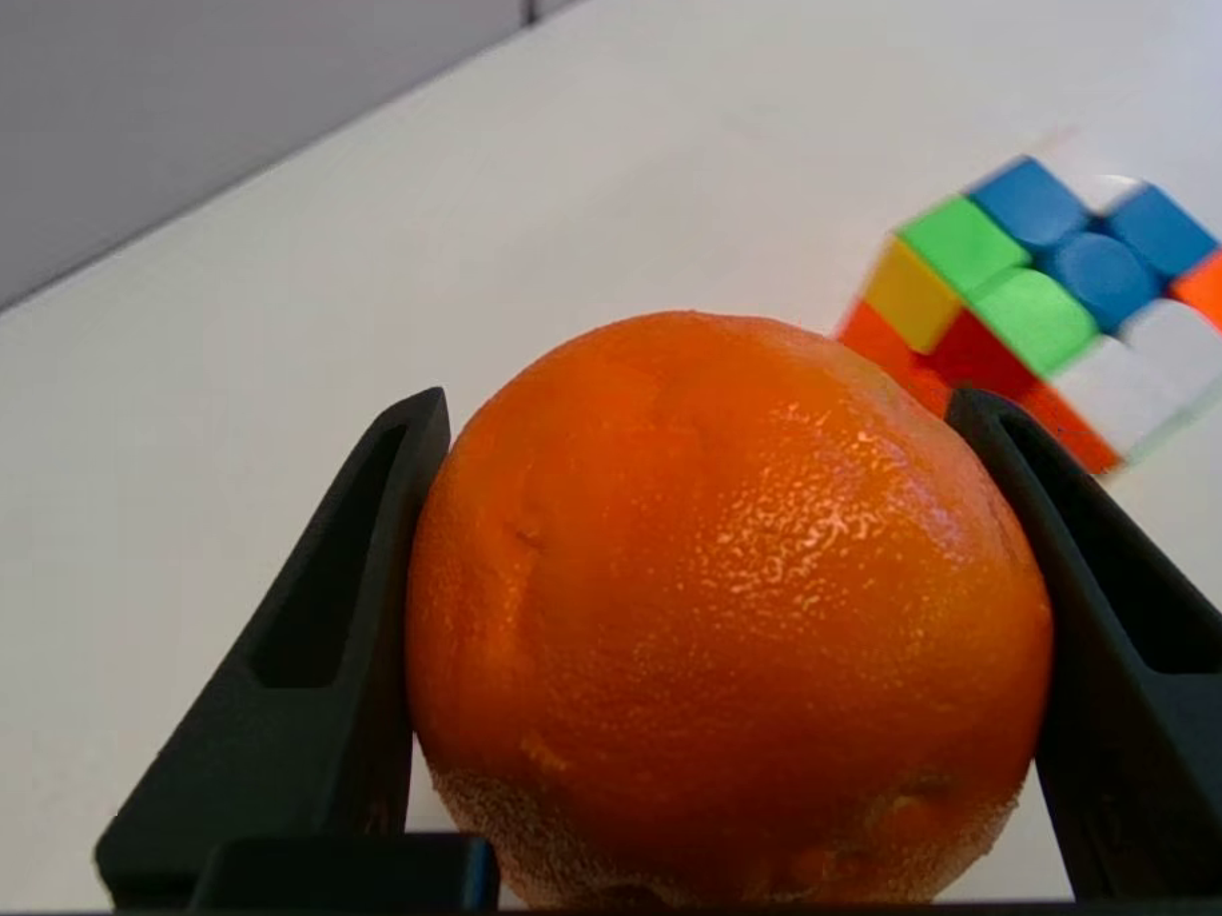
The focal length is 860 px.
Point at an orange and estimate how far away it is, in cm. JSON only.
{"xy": [728, 624], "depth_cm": 6.8}
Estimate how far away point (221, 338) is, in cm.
19.6
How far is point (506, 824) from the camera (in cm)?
7.8
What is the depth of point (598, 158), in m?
0.232
